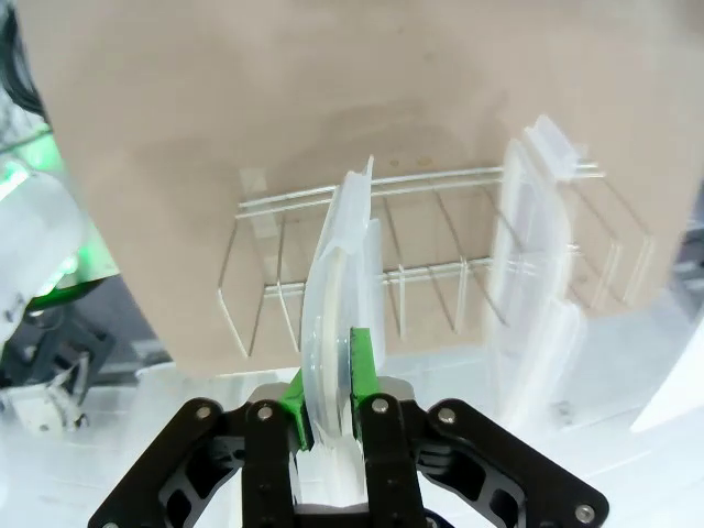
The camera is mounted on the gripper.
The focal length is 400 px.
Can you tell how far the surface at <506, 95> is from the camera?
Answer: About 25.7cm from the camera.
For this image, determine the depth of the surface at <164, 482>.
Answer: That's 7.8cm.
Is the surface at <374, 142> at less than 40cm from the camera?
Answer: yes
how far away is the surface at <97, 87> from the camera in this shot
Answer: It's roughly 23.8cm from the lens.
What's the range from the camera to the surface at <109, 119>?
Answer: Close to 25.4cm.
